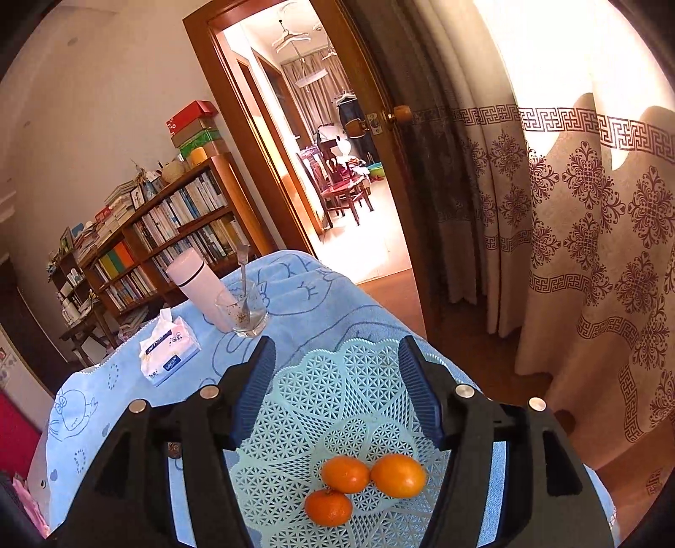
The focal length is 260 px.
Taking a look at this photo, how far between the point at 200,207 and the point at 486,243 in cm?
133.0

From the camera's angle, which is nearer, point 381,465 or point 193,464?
point 193,464

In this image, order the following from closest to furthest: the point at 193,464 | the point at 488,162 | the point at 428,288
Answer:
1. the point at 193,464
2. the point at 488,162
3. the point at 428,288

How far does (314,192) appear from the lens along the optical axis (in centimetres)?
272.4

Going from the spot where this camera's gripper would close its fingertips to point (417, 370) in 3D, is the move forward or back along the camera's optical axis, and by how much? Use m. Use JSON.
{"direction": "back", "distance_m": 0.040}

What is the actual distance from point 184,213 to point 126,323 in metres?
1.175

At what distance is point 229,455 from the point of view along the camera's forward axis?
235 millimetres

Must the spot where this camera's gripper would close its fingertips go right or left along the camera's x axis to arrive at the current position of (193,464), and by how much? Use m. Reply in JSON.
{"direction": "left", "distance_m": 0.035}

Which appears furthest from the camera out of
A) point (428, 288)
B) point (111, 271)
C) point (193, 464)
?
point (111, 271)

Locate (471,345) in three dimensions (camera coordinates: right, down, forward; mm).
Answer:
(577, 291, 954)

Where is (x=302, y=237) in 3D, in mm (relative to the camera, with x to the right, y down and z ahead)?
(-185, -229, 1492)

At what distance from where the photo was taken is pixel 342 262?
216.9 cm

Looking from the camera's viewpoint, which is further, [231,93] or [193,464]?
[231,93]

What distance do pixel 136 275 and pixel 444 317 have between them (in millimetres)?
1977

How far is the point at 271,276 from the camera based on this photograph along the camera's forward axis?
0.509 m

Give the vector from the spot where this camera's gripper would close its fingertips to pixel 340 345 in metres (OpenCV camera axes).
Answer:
(0.006, 0.048, 0.181)

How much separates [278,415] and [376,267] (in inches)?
68.35

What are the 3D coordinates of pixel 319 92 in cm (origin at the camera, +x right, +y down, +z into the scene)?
(-28.5, -347.1, 401.9)

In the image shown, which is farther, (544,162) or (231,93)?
(231,93)

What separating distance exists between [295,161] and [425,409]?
8.743 feet

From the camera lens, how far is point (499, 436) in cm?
5.7

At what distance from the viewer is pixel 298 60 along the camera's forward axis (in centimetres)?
359.5

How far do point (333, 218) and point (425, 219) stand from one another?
2257mm

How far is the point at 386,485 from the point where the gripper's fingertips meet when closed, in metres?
0.118

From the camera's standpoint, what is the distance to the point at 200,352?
0.415m

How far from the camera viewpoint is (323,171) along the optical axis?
112.71 inches

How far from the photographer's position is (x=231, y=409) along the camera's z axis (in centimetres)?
6.8
